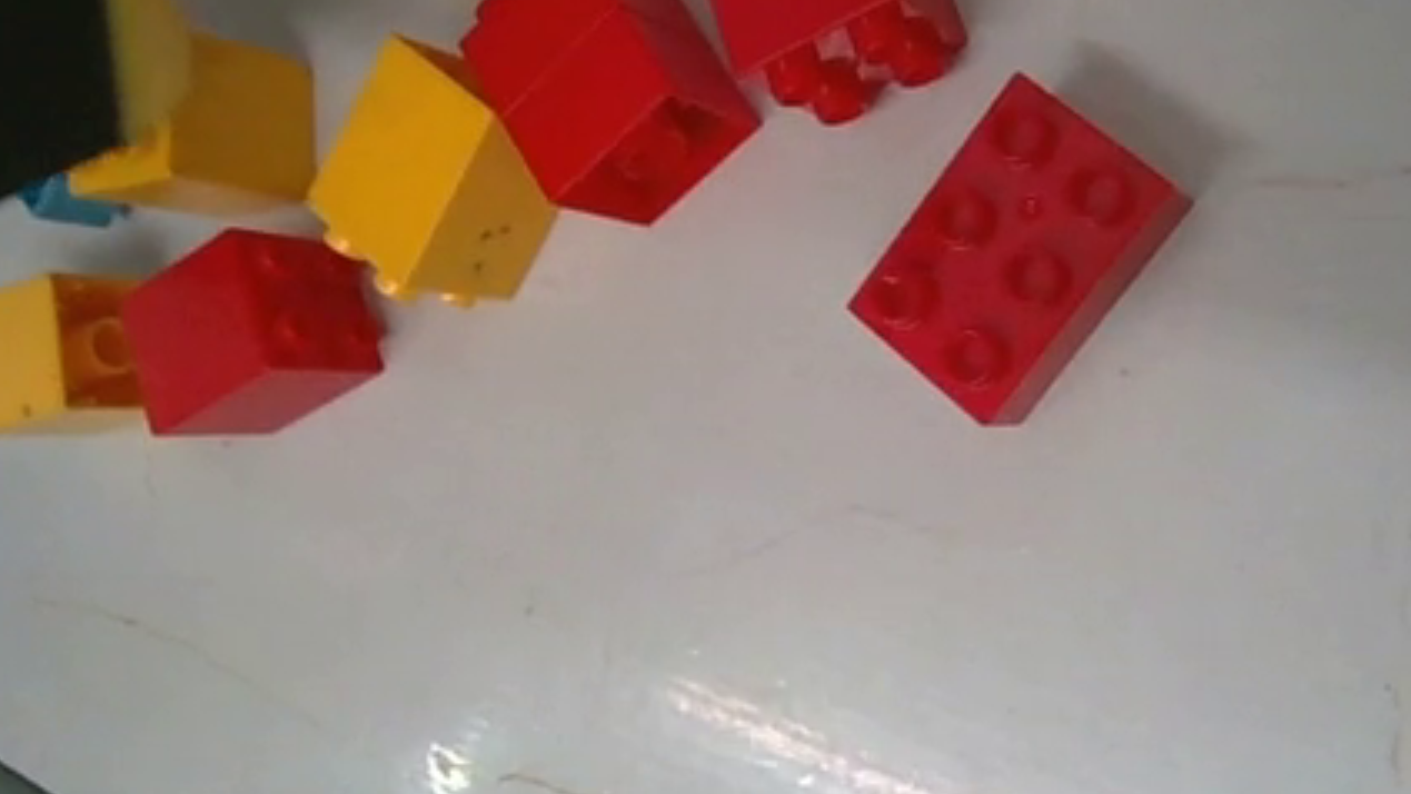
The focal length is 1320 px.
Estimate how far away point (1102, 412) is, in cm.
22.1
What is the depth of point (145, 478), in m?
0.323
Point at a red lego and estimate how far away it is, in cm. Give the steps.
Pixel: (1045, 215)
Edges: (927, 374), (1107, 134)
Apparent size = sqrt((1107 - 927)^2 + (374 - 134)^2) = 300 px
True size: about 4.7 cm
Depth = focal length * true size / apparent size = 1320 * 4.7 / 300 = 20.7 cm
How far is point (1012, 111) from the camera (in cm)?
20.8
